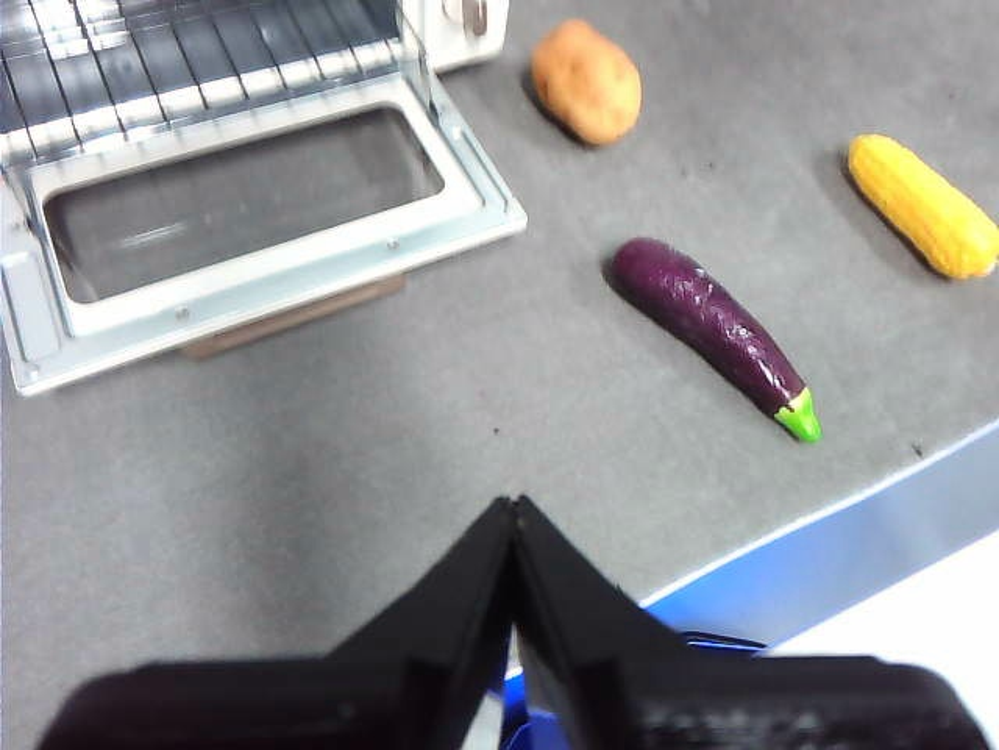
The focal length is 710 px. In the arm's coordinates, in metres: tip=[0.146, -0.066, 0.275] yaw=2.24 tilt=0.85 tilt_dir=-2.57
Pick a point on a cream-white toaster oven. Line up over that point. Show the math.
Cream-white toaster oven: pixel (223, 164)
Spot straight below the gripper: (459, 682)
Offset right in the image ≈ -0.168 m
Offset up in the image ≈ 0.320 m
Image right, in the arm's axes = (cos(yaw), sin(yaw)) = (cos(2.24), sin(2.24)) = (-0.620, 0.784)
Image up, in the arm's axes = (-sin(yaw), cos(yaw)) = (-0.784, -0.620)
Move = offset right * image right + offset up * image up = -0.168 * (-0.620, 0.784) + 0.320 * (-0.784, -0.620) = (-0.147, -0.330) m
New position = tip + move = (0.146, -0.066) + (-0.147, -0.330) = (-0.001, -0.396) m
Length of the move = sqrt((-0.147)^2 + (-0.330)^2) = 0.361 m
Already lined up (within 0.02 m)? 0.361 >= 0.02, so no
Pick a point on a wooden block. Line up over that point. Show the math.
Wooden block: pixel (220, 342)
Spot straight below the gripper: (459, 682)
Offset right in the image ≈ -0.147 m
Offset up in the image ≈ 0.182 m
Image right, in the arm's axes = (cos(yaw), sin(yaw)) = (cos(2.24), sin(2.24)) = (-0.620, 0.784)
Image up, in the arm's axes = (-sin(yaw), cos(yaw)) = (-0.784, -0.620)
Move = offset right * image right + offset up * image up = -0.147 * (-0.620, 0.784) + 0.182 * (-0.784, -0.620) = (-0.052, -0.228) m
New position = tip + move = (0.146, -0.066) + (-0.052, -0.228) = (0.094, -0.294) m
Length of the move = sqrt((-0.052)^2 + (-0.228)^2) = 0.234 m
Already lined up (within 0.02 m)? 0.234 >= 0.02, so no
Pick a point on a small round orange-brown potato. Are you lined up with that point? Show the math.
Small round orange-brown potato: pixel (587, 82)
Spot straight below the gripper: (459, 682)
Offset right in the image ≈ 0.075 m
Offset up in the image ≈ 0.374 m
Image right, in the arm's axes = (cos(yaw), sin(yaw)) = (cos(2.24), sin(2.24)) = (-0.620, 0.784)
Image up, in the arm's axes = (-sin(yaw), cos(yaw)) = (-0.784, -0.620)
Move = offset right * image right + offset up * image up = 0.075 * (-0.620, 0.784) + 0.374 * (-0.784, -0.620) = (-0.340, -0.173) m
New position = tip + move = (0.146, -0.066) + (-0.340, -0.173) = (-0.194, -0.239) m
Length of the move = sqrt((-0.340)^2 + (-0.173)^2) = 0.381 m
Lined up (within 0.02 m)? 0.381 >= 0.02, so no
